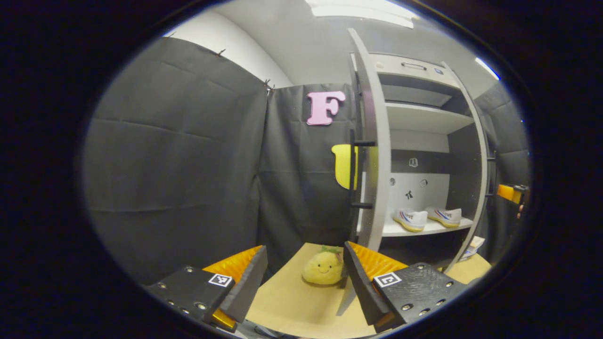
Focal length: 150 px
the point at [235, 221] distance from lens:
0.839 m
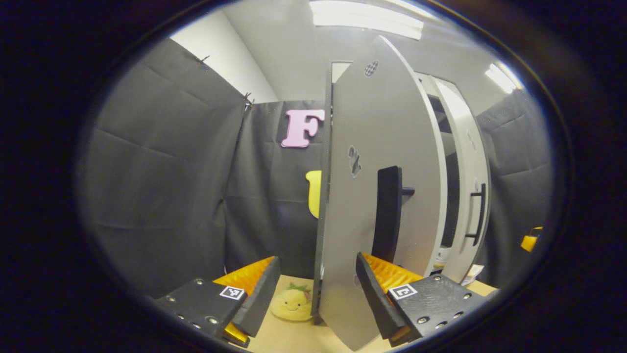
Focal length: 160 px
the point at [224, 106] distance from lens:
0.854 m
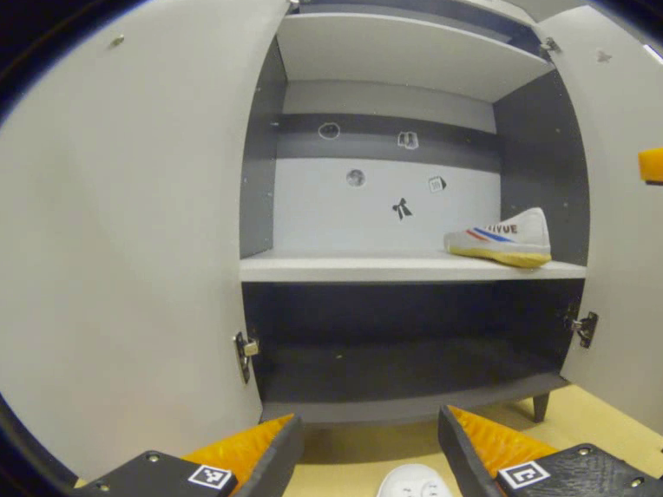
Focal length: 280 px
the point at [416, 77] distance from lens:
0.469 m
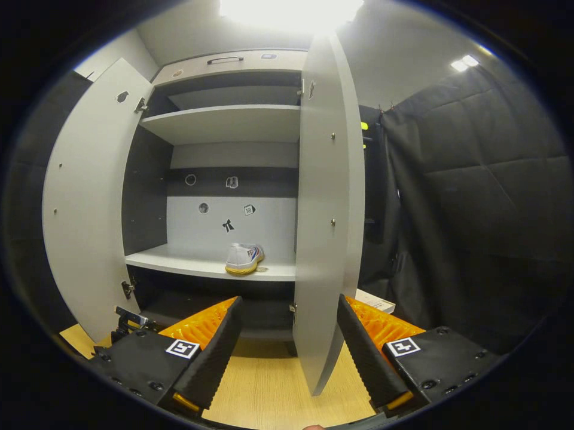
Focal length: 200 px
the point at [359, 122] distance from lens:
0.152 m
